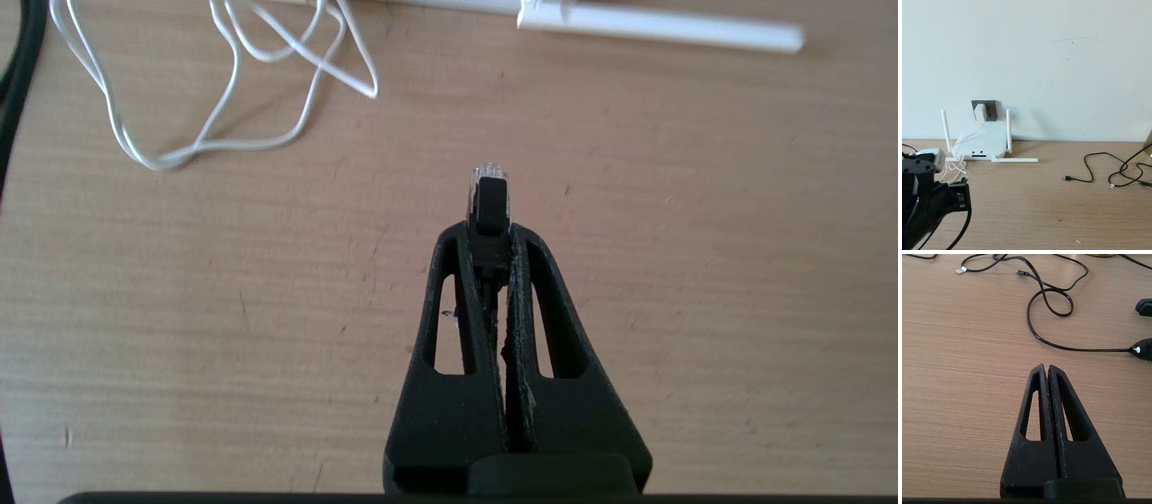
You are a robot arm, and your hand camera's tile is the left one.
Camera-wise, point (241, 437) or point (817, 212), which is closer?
Of point (241, 437) and point (817, 212), the shallower in depth is point (241, 437).

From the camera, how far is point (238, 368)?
In this image, the depth of point (238, 368) is roughly 21.7 centimeters.

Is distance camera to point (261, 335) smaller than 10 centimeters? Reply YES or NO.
NO.

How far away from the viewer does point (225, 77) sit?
The estimated depth of point (225, 77) from the camera is 25.6 centimeters.

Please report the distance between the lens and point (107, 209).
From where the picture was taken, point (107, 209) is about 23.4 centimeters away.

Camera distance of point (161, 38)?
The photo places point (161, 38) at a depth of 26.2 centimeters.

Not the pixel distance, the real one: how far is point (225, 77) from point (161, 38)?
The actual distance between point (225, 77) and point (161, 38) is close to 4.7 centimeters.

